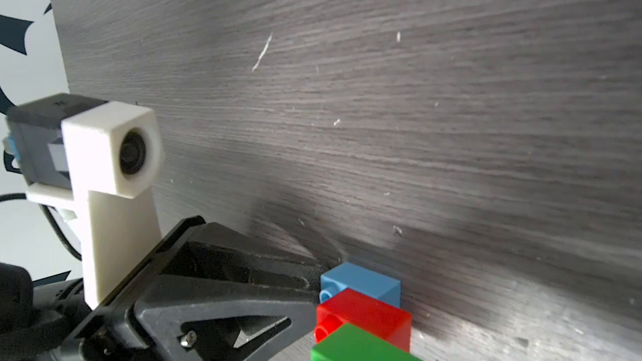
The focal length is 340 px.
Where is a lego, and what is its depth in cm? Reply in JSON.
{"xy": [333, 315], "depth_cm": 13.2}
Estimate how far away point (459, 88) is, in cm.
11.6
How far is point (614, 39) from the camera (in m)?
0.087
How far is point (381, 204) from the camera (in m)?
0.149
